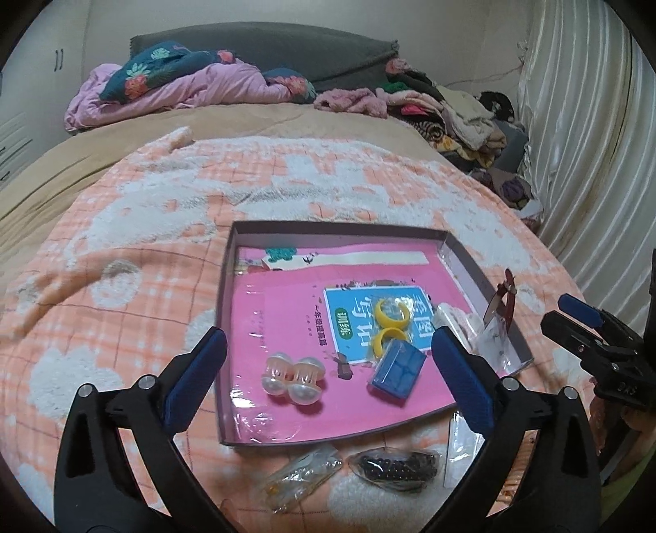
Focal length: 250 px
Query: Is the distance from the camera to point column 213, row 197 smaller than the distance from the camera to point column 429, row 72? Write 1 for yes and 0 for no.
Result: 1
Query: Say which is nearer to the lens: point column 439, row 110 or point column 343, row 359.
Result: point column 343, row 359
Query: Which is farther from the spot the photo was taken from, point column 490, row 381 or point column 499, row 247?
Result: point column 499, row 247
